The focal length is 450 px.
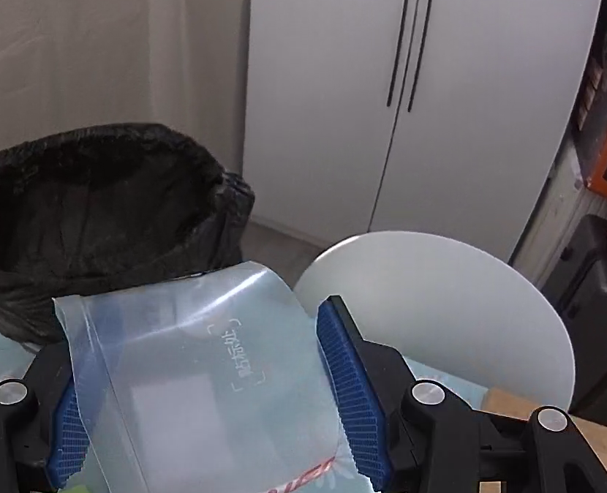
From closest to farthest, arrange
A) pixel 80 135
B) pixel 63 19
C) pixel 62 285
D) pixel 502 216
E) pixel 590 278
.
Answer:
pixel 62 285, pixel 80 135, pixel 63 19, pixel 590 278, pixel 502 216

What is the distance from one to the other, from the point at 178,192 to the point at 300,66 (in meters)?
0.960

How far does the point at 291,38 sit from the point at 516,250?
38.58 inches

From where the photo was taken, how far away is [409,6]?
1050 mm

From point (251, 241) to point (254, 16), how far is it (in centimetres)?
80.5

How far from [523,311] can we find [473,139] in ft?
2.748

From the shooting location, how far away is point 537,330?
1.576ft

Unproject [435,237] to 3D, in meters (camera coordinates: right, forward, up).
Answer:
(0.164, 0.539, 0.008)

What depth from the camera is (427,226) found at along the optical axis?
4.734 ft

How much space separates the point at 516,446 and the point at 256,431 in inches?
2.34

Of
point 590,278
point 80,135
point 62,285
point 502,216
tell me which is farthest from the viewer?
point 502,216

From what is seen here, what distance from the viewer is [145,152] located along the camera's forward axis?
17.50 inches

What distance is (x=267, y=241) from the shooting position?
5.516 ft

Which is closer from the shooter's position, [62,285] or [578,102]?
[62,285]

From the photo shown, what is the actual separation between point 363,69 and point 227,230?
3.397ft

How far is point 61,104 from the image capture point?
0.715 m

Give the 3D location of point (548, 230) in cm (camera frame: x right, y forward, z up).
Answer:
(69.8, 113.9, 2.6)

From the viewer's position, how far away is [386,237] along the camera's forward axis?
1.797 ft

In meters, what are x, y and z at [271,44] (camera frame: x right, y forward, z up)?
(-0.081, 1.265, 0.607)

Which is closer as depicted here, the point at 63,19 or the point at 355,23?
the point at 63,19

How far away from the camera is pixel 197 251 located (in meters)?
0.307

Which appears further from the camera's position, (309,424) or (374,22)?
(374,22)

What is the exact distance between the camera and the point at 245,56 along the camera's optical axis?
132.6cm
